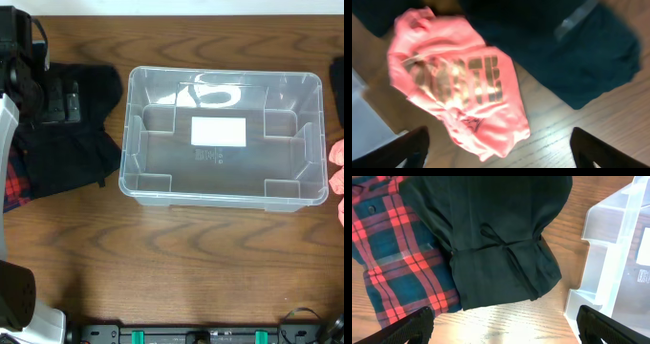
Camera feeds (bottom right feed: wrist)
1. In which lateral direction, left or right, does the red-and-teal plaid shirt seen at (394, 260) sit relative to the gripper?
Left
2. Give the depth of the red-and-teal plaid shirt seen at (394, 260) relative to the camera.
251 millimeters
